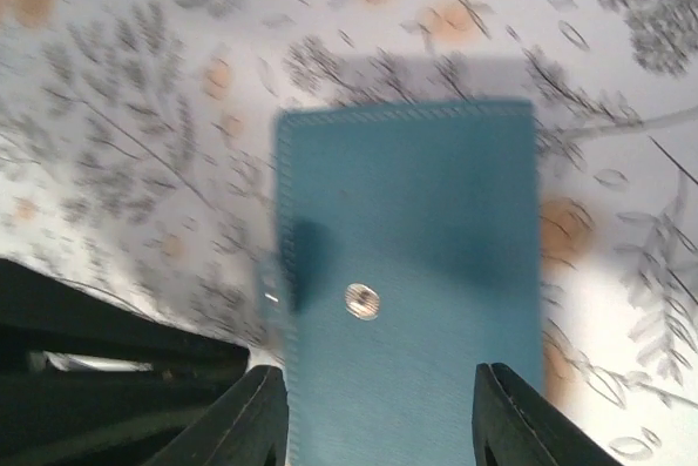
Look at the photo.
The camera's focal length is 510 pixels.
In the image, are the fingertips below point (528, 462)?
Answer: No.
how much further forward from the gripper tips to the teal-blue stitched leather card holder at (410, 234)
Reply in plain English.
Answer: 1.8 inches more.
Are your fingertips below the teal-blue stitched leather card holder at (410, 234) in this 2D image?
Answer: Yes.
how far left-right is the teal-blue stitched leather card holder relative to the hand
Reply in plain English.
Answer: 0.2 inches to the right, approximately.
